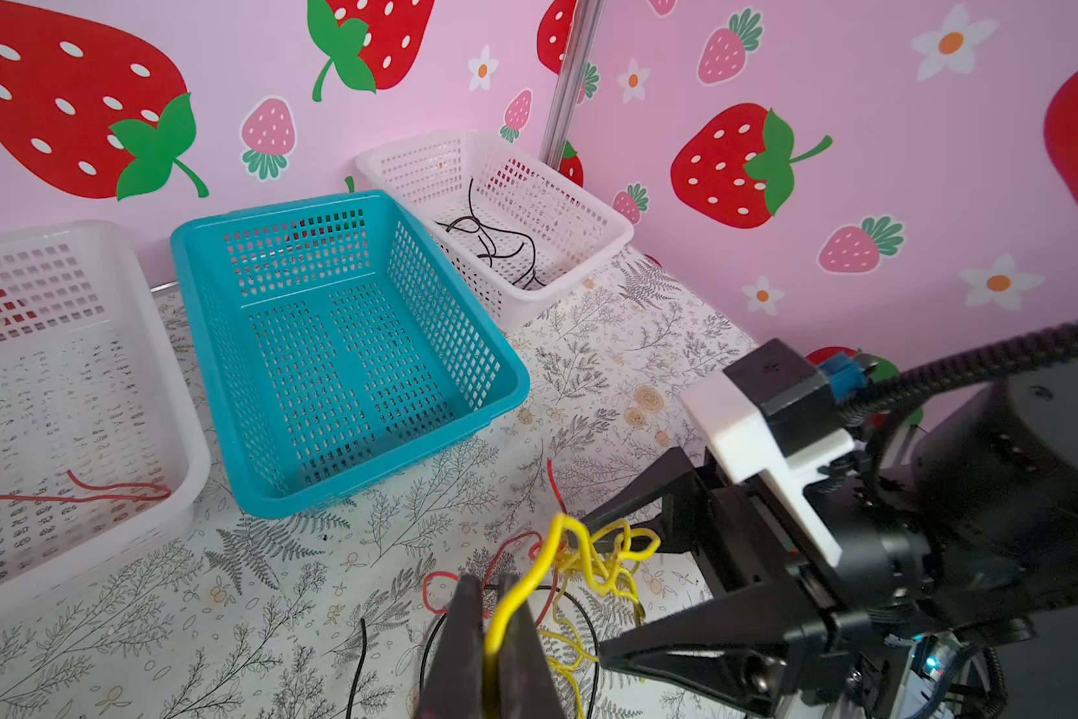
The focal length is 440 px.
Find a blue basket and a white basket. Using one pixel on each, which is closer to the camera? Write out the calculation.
Blue basket: at (360, 365), depth ≈ 52.6 cm
White basket: at (425, 169), depth ≈ 71.6 cm
Depths: 52.6 < 71.6
Answer: blue basket
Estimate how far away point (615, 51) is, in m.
0.749
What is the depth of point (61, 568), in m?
0.272
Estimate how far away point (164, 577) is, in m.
0.366
